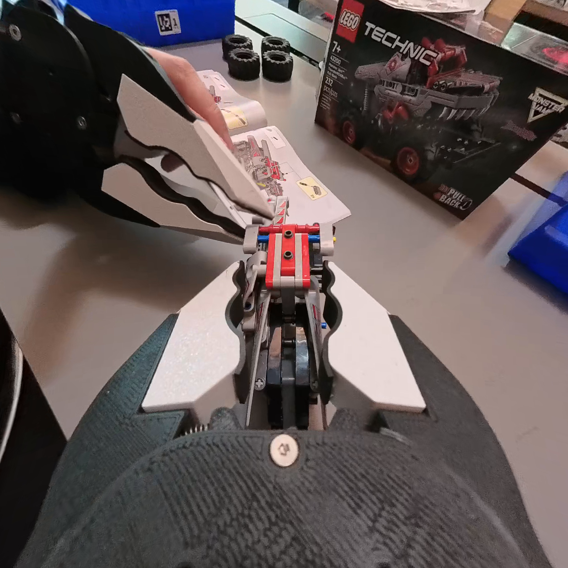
the point at (x=513, y=464) / the point at (x=137, y=285) distance (centimetres) ... 33.8
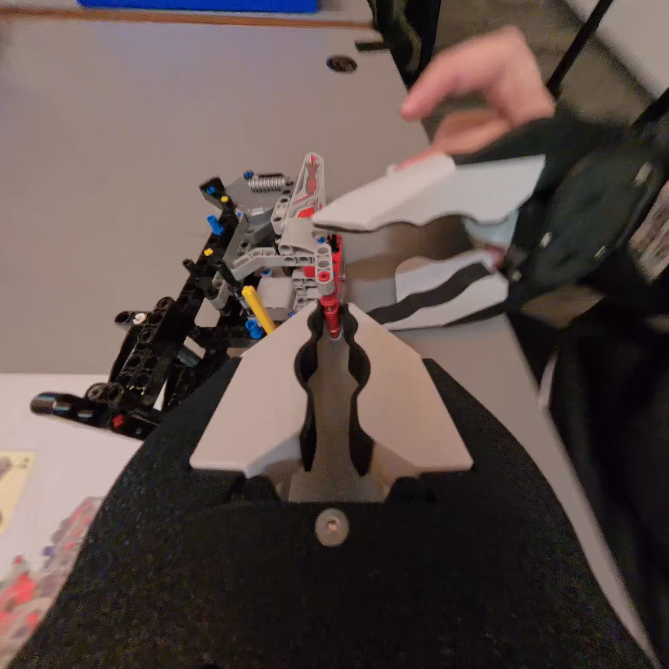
the point at (x=316, y=498) / the point at (x=572, y=364) distance (centimetres) ... 24.6
